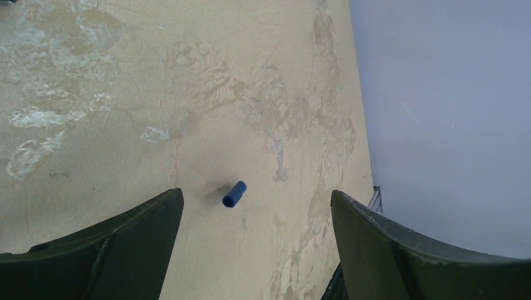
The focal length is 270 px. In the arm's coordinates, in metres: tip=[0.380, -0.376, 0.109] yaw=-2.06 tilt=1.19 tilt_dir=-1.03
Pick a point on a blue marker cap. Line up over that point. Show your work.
Blue marker cap: pixel (233, 196)
Spot straight below the gripper: (157, 189)
Offset right in the picture: about 0.058 m
Offset up in the picture: about -0.007 m
Picture right, in the arm's axes = (cos(yaw), sin(yaw)) = (cos(-2.06), sin(-2.06)) = (-0.470, -0.883)
Picture up, in the arm's axes = (-sin(yaw), cos(yaw)) = (0.883, -0.470)
Move = offset right * picture right + offset up * picture up = 0.058 * (-0.470, -0.883) + (-0.007) * (0.883, -0.470) = (-0.033, -0.048) m
Goal = tip + move = (0.380, -0.376) + (-0.033, -0.048) = (0.347, -0.424) m
Distance to move = sqrt((-0.033)^2 + (-0.048)^2) = 0.058 m
Already lined up (within 0.02 m)? 0.058 >= 0.02, so no
